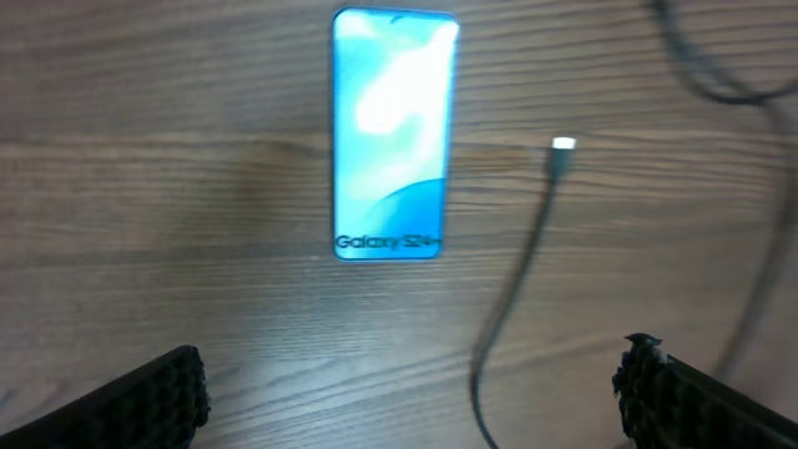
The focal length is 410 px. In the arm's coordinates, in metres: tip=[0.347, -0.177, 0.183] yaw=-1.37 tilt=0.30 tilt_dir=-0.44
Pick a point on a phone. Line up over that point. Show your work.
Phone: pixel (394, 44)
Spot straight below the gripper: (350, 217)
Error right in the picture ≈ 0.029 m
Error up in the picture ≈ 0.106 m
Picture right, in the arm's axes = (cos(yaw), sin(yaw)) = (cos(-1.37), sin(-1.37)) = (0.199, -0.980)
Picture up, in the arm's axes = (-sin(yaw), cos(yaw)) = (0.980, 0.199)
Move = error right × picture right + error up × picture up = 0.029 × (0.199, -0.980) + 0.106 × (0.980, 0.199) = (0.110, -0.007) m
Target = tip + move = (0.347, -0.177) + (0.110, -0.007) = (0.457, -0.184) m
Length of the move = √(0.110² + (-0.007)²) = 0.110 m
Lined up already (within 0.02 m)? 0.110 ≥ 0.02, so no
